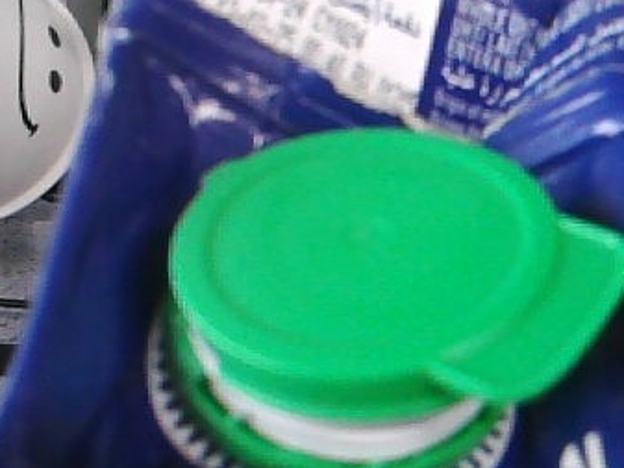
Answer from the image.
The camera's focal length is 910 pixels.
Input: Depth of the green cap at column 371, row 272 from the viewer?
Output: 65 millimeters
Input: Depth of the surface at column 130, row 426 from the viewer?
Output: 67 millimeters
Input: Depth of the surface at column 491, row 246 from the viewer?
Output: 66 millimeters
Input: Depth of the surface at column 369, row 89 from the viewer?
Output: 82 millimeters
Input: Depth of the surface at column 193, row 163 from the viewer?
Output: 76 millimeters
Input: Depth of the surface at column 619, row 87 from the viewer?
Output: 73 millimeters
